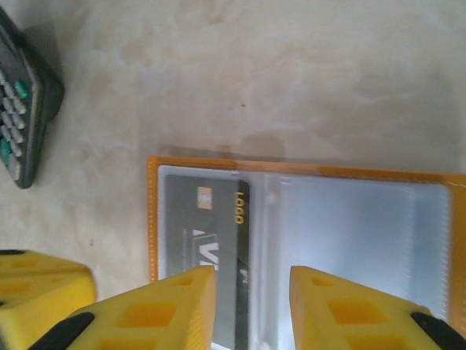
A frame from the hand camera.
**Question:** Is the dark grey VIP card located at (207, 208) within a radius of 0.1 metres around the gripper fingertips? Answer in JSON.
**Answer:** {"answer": true}

